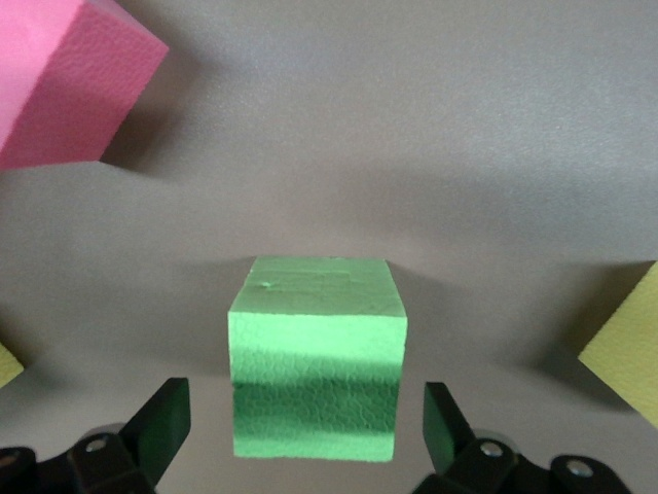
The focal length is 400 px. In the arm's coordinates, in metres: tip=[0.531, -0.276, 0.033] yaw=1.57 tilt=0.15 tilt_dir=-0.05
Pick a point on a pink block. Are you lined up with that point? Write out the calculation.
Pink block: pixel (78, 61)
Where the gripper would land: (307, 402)
Gap right in the image: about -0.066 m
Gap up in the image: about 0.129 m
Image right, in the arm's axes = (cos(yaw), sin(yaw)) = (cos(1.57), sin(1.57)) = (0.001, 1.000)
Image up, in the arm's axes = (-sin(yaw), cos(yaw)) = (-1.000, 0.001)
Move = gap right * image right + gap up * image up = -0.066 * (0.001, 1.000) + 0.129 * (-1.000, 0.001) = (-0.129, -0.066) m
New position = tip + move = (0.531, -0.276) + (-0.129, -0.066) = (0.402, -0.342) m
Length of the move = sqrt((-0.129)^2 + (-0.066)^2) = 0.145 m
Lined up (within 0.02 m)? 0.145 >= 0.02, so no
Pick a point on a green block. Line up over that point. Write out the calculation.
Green block: pixel (319, 323)
Where the gripper would land: (307, 402)
Gap right in the image: about 0.007 m
Gap up in the image: about 0.044 m
Image right, in the arm's axes = (cos(yaw), sin(yaw)) = (cos(1.57), sin(1.57)) = (0.001, 1.000)
Image up, in the arm's axes = (-sin(yaw), cos(yaw)) = (-1.000, 0.001)
Move = gap right * image right + gap up * image up = 0.007 * (0.001, 1.000) + 0.044 * (-1.000, 0.001) = (-0.044, 0.007) m
New position = tip + move = (0.531, -0.276) + (-0.044, 0.007) = (0.487, -0.269) m
Length of the move = sqrt((-0.044)^2 + 0.007^2) = 0.045 m
Lined up before moving (within 0.02 m)? 0.045 >= 0.02, so no
